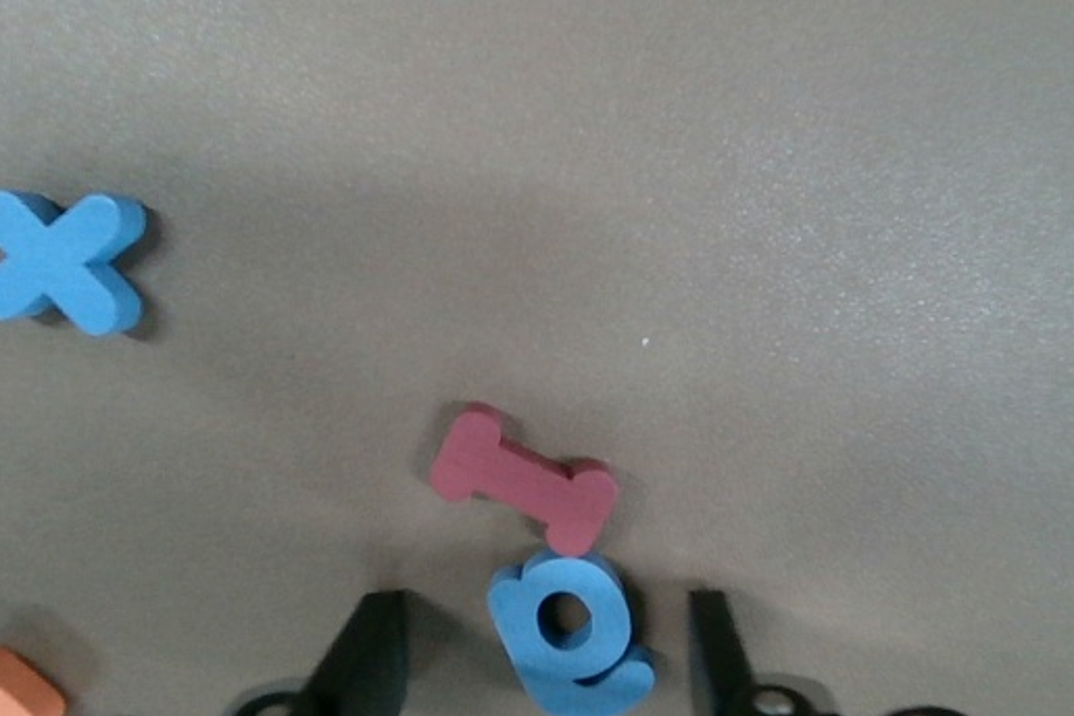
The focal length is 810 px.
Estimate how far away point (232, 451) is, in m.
0.150
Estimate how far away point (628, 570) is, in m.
0.155
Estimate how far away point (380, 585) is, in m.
0.154
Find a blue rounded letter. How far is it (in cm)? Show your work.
Position in the image: (570, 635)
Opposite edges: (509, 661), (632, 614)
Span in the image = sqrt((632 - 509)^2 + (661 - 614)^2) = 132 px
Actual span ≈ 2.4 cm
Depth = focal length * actual span / span in the image = 810 * 2.4 / 132 = 14.7 cm
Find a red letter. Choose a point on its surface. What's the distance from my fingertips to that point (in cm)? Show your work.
Where the fingertips would meet: pixel (544, 631), depth ≈ 16.4 cm
Red letter: pixel (526, 479), depth ≈ 14.4 cm
Forward = object depth - fingertip depth = 14.4 - 16.4 = -2.0 cm
Right of the fingertips ≈ -0.2 cm
Down from the fingertips ≈ -3.4 cm
Distance = sqrt(forward^2 + right^2 + down^2) = sqrt((-2.0)^2 + (-0.2)^2 + (-3.4)^2) = 3.9 cm
